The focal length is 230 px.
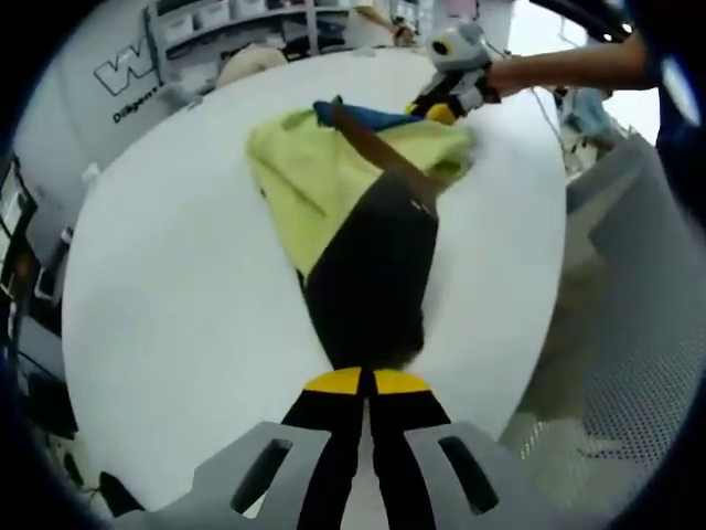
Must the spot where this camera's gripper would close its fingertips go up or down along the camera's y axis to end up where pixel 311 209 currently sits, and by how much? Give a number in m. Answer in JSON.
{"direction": "up", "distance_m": 0.099}

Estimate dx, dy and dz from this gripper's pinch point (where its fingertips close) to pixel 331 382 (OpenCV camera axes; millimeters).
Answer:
(-9, 0, -31)

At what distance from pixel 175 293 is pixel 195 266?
0.035 meters

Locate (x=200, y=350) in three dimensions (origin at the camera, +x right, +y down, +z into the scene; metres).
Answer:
(-0.129, 0.068, 0.151)

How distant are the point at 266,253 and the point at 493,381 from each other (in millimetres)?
220

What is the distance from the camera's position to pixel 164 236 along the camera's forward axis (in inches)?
8.88

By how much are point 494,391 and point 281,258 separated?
0.207 metres

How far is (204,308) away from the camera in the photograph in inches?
6.79

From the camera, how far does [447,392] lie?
0.449ft

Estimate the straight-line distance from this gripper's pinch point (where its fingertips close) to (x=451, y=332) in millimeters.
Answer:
81

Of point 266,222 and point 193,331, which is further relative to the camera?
point 266,222

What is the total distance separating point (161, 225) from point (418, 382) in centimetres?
35.3

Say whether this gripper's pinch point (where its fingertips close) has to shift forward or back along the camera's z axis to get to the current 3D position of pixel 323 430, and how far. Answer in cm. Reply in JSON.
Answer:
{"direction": "back", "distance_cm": 6.2}

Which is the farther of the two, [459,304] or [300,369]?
[459,304]

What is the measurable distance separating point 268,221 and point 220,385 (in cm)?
16.5

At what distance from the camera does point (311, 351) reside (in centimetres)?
15.6

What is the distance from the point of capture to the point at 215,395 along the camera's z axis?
131mm

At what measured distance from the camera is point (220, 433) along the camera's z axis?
11.4 cm

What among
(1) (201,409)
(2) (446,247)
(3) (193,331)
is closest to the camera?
(1) (201,409)

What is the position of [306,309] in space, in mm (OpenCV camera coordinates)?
(-40, 33, 175)

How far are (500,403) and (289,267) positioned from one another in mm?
203

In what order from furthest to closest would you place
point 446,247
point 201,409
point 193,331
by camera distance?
point 446,247 > point 193,331 > point 201,409

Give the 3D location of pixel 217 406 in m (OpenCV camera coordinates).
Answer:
(-0.103, 0.103, 0.126)

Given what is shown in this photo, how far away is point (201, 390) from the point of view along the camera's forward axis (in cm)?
13.2

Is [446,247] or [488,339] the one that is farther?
[446,247]

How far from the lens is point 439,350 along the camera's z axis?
0.155m

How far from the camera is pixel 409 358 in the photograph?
151 millimetres
